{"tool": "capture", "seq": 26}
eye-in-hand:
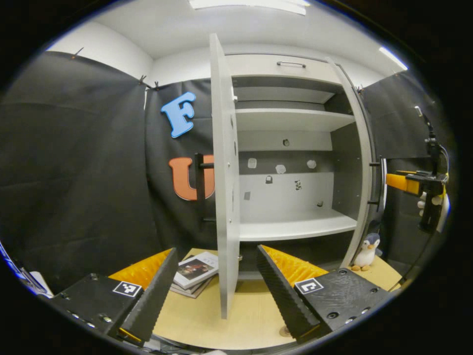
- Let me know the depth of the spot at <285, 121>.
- 54.2 centimetres.
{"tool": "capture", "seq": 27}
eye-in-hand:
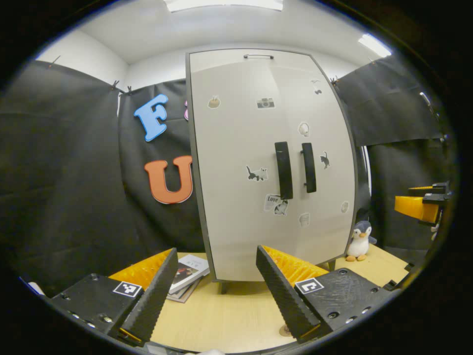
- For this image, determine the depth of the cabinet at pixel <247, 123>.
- 38.9 centimetres.
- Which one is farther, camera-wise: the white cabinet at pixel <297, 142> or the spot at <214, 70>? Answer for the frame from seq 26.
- The white cabinet at pixel <297, 142>.
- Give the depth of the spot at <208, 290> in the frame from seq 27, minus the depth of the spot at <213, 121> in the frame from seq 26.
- 28.4 centimetres.
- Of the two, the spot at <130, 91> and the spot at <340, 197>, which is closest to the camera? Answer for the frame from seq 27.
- The spot at <340, 197>.
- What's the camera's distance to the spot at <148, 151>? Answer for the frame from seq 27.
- 87.7 centimetres.
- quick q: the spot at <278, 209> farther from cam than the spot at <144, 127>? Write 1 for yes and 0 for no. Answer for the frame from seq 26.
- 0
